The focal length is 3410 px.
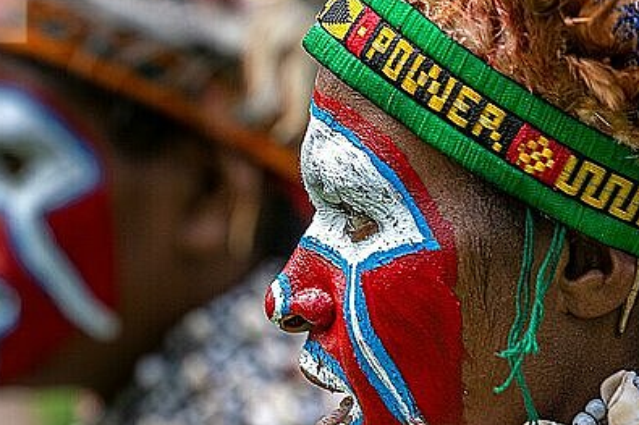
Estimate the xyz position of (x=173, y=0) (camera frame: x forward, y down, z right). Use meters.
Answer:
(6.92, -0.43, -0.30)

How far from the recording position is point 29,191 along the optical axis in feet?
23.2

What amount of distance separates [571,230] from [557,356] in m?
0.14

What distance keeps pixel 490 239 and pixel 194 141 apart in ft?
11.9

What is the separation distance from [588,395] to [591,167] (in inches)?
11.2

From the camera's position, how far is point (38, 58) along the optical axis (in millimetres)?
7140

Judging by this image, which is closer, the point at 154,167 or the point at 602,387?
the point at 602,387

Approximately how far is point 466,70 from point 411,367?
0.33 m

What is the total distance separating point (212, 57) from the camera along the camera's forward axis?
679cm

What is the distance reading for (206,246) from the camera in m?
6.97

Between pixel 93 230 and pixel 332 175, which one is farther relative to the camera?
pixel 93 230

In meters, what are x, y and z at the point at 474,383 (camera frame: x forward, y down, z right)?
(3.52, 0.18, 0.16)

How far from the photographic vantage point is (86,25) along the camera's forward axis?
7029 mm

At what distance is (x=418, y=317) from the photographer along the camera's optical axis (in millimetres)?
3489

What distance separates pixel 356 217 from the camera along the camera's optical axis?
11.8ft

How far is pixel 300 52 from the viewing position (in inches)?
235

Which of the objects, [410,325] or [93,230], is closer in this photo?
[410,325]

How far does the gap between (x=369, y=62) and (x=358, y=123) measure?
3.2 inches

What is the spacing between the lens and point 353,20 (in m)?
3.54

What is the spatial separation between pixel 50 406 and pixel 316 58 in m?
9.70

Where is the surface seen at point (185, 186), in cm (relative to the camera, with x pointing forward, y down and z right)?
(707, -5, -28)
